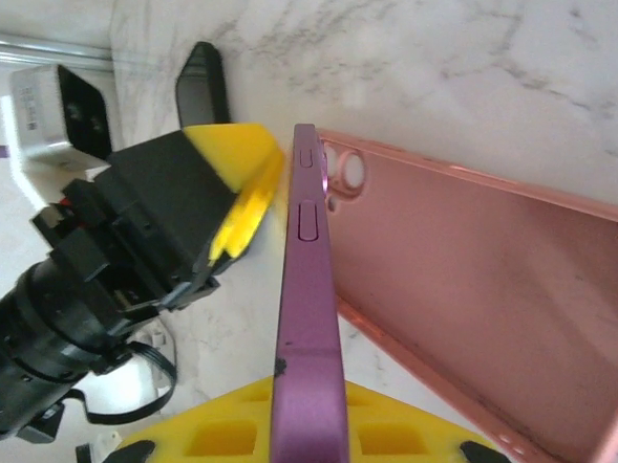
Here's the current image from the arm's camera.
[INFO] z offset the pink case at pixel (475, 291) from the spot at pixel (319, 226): 3.7cm
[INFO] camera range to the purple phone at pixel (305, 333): 6.9cm
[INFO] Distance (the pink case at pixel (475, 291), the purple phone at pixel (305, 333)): 8.3cm
